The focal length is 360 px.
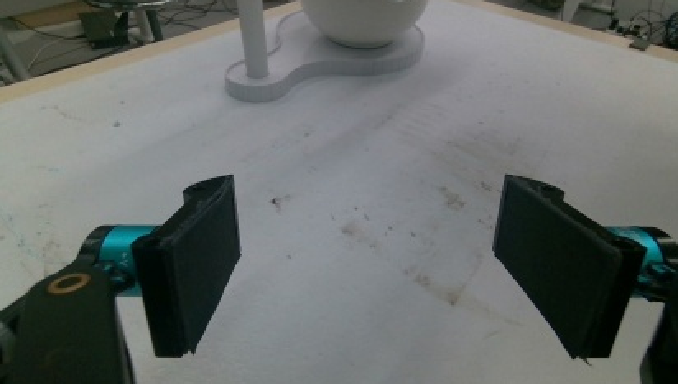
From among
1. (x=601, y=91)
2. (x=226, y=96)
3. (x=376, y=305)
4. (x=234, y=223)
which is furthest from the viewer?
(x=601, y=91)

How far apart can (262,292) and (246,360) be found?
0.03m

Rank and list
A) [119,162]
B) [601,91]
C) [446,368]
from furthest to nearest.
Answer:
[601,91] > [119,162] > [446,368]

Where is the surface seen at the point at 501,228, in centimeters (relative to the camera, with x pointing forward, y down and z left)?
(11.0, 1.1, -5.0)

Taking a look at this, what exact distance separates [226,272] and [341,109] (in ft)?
0.80

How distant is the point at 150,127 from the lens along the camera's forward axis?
0.920 feet

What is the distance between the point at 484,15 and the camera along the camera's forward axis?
532 millimetres

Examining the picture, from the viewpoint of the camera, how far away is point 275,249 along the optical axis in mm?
204

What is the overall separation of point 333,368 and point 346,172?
0.13 meters

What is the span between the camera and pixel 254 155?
0.26 meters

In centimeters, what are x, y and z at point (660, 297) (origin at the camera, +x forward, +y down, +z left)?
(7.2, 2.1, -6.5)

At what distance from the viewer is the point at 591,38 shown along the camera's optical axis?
0.51 m

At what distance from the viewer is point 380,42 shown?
0.36 metres

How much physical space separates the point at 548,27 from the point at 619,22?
2.48 meters

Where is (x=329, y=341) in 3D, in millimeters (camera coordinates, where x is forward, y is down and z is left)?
(168, 71, 4)

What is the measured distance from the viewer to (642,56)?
456mm

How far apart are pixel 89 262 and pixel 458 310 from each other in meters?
0.16

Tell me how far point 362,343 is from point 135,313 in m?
0.11

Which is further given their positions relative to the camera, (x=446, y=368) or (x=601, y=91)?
(x=601, y=91)

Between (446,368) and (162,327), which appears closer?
(162,327)

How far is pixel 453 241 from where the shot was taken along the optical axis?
8.50 inches

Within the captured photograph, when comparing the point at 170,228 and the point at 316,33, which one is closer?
the point at 170,228

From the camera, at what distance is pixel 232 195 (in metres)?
0.10
